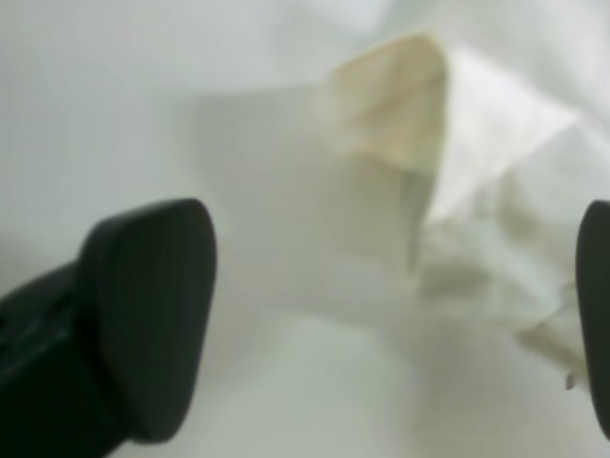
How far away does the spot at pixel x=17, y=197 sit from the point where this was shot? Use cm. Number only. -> 17.4
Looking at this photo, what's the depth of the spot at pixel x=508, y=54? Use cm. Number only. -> 15.5
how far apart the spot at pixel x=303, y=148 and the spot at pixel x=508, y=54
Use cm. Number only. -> 6.3
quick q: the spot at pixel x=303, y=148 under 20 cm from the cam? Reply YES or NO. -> YES.
